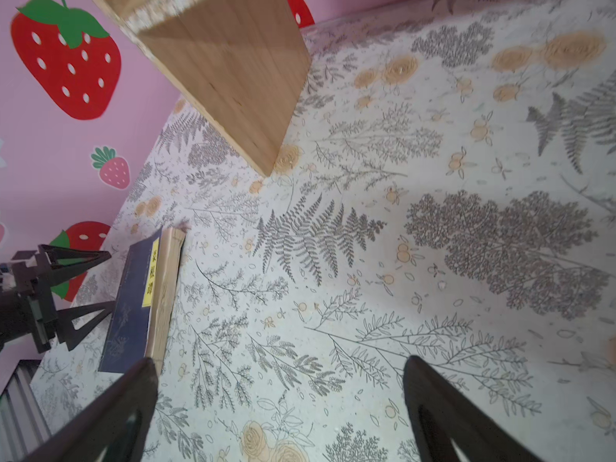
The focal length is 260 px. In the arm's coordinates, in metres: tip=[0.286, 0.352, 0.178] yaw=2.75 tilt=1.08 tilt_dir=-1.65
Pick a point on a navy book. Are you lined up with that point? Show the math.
Navy book: at (126, 339)
Where the gripper would land if lowered straight down: (372, 380)
Gap right in the picture ≈ -0.321 m
Gap up in the picture ≈ 0.051 m
Picture right, in the arm's axes = (cos(yaw), sin(yaw)) = (cos(2.75), sin(2.75)) = (-0.924, 0.382)
Picture up, in the arm's axes = (-sin(yaw), cos(yaw)) = (-0.382, -0.924)
Move = gap right × picture right + gap up × picture up = -0.321 × (-0.924, 0.382) + 0.051 × (-0.382, -0.924) = (0.277, -0.170) m
Goal = tip + move = (0.286, 0.352) + (0.277, -0.170) = (0.563, 0.182) m
Length of the move = √(0.277² + (-0.170)²) = 0.325 m
Lined up (within 0.02 m)? 0.325 ≥ 0.02, so no
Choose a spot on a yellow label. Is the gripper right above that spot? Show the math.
Yellow label: at (154, 249)
Where the gripper would land if lowered straight down: (372, 380)
Gap right in the picture ≈ -0.285 m
Gap up in the picture ≈ 0.167 m
Picture right, in the arm's axes = (cos(yaw), sin(yaw)) = (cos(2.75), sin(2.75)) = (-0.924, 0.382)
Picture up, in the arm's axes = (-sin(yaw), cos(yaw)) = (-0.382, -0.924)
Move = gap right × picture right + gap up × picture up = -0.285 × (-0.924, 0.382) + 0.167 × (-0.382, -0.924) = (0.200, -0.263) m
Goal = tip + move = (0.286, 0.352) + (0.200, -0.263) = (0.486, 0.089) m
Length of the move = √(0.200² + (-0.263)²) = 0.330 m
Lined up (within 0.02 m)? 0.330 ≥ 0.02, so no
